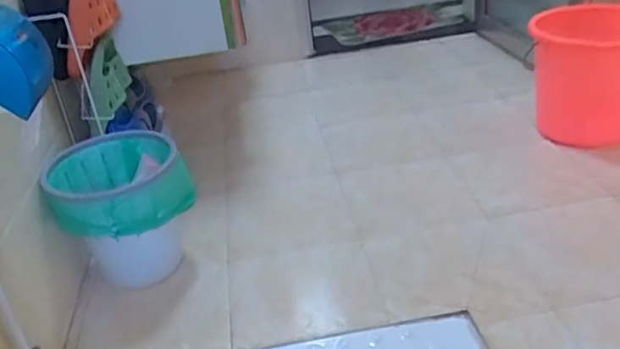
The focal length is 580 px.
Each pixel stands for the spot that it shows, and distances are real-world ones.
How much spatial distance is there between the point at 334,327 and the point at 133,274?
43.2 cm

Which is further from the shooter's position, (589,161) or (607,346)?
(589,161)

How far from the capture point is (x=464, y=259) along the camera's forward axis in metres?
1.174

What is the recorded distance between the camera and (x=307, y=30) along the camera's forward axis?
212.3cm

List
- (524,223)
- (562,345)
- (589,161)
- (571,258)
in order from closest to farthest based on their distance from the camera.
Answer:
(562,345)
(571,258)
(524,223)
(589,161)

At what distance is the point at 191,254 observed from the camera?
131.4 cm

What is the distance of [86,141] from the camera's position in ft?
4.187

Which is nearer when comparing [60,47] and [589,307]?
[589,307]

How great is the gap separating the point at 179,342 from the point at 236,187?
0.491m

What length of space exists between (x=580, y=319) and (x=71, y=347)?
937 millimetres

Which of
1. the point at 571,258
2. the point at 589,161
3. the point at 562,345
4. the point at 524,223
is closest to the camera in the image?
the point at 562,345

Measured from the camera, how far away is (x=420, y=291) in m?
1.136

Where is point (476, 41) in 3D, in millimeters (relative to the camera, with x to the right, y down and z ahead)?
(671, -538, 2328)

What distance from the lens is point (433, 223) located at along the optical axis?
1322mm

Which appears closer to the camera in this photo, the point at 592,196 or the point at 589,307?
the point at 589,307

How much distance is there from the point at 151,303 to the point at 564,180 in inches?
39.78

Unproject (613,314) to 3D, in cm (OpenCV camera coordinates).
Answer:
(55.6, 25.6, 105.7)

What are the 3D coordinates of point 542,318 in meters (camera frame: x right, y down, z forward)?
(0.431, 0.266, 1.071)

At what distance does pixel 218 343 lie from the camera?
1079 millimetres

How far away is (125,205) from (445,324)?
64.1cm

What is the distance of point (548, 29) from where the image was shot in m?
1.601

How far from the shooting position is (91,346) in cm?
106.7

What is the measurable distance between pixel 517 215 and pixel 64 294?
97.0 centimetres
